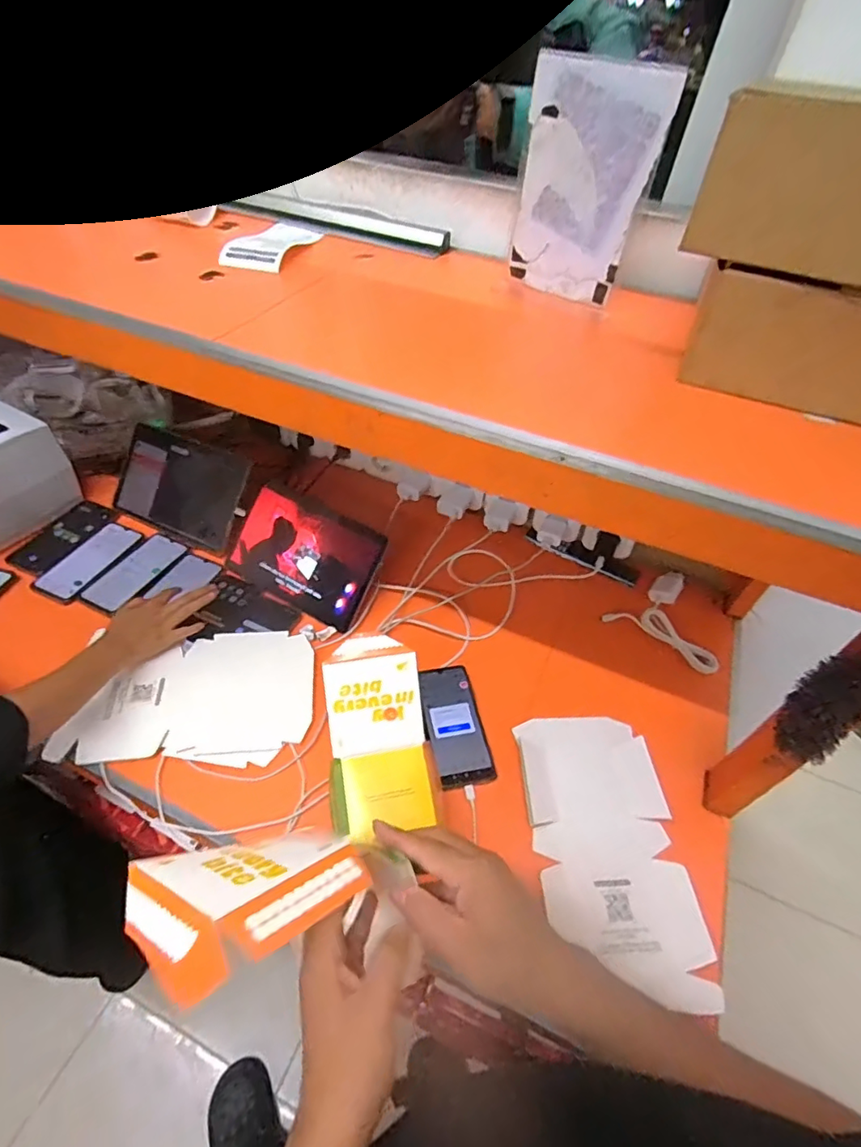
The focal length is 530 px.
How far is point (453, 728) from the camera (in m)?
0.719
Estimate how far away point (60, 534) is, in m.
0.933
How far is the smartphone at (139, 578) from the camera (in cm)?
88.2
